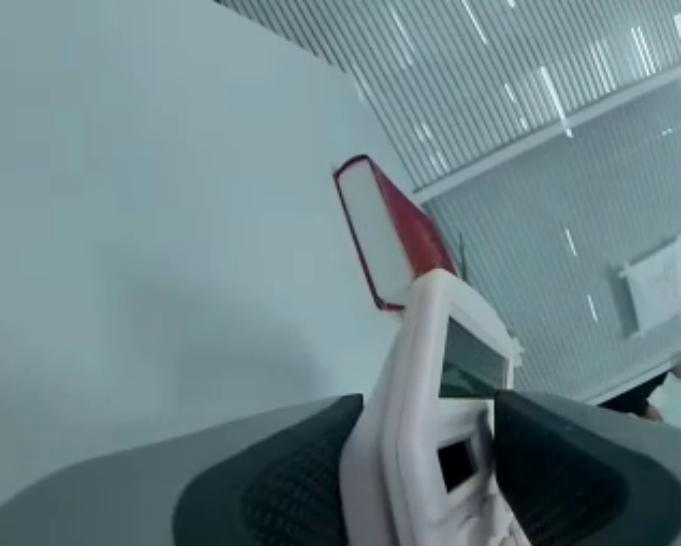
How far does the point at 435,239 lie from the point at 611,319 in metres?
0.952

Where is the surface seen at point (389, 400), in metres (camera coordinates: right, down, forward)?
(0.012, 0.034, 0.083)

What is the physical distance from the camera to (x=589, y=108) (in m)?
0.664

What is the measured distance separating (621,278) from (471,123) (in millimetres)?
771

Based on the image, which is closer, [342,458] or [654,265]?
[342,458]

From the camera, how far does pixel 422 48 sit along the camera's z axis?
73.9 cm

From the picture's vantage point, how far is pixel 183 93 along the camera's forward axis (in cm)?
21.2

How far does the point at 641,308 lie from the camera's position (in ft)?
2.897

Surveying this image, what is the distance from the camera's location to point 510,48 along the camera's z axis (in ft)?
2.204

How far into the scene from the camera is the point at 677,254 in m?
0.759

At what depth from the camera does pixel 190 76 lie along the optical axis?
0.223 metres

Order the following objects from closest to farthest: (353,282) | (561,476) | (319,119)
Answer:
(561,476) → (353,282) → (319,119)

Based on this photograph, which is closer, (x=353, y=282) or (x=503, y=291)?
(x=353, y=282)

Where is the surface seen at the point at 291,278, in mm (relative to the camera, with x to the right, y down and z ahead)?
(-36, 4, 241)

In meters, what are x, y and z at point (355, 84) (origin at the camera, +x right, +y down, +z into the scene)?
(0.022, -0.517, 0.819)

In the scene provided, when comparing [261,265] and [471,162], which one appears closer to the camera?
[261,265]

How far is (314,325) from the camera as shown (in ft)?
0.785

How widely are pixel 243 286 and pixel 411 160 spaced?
0.803 m

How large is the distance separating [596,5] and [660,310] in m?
1.126

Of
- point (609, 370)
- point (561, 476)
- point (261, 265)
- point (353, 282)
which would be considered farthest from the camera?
point (609, 370)

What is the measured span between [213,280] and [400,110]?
825 millimetres

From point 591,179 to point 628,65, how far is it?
37.2 cm

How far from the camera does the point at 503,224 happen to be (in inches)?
35.30
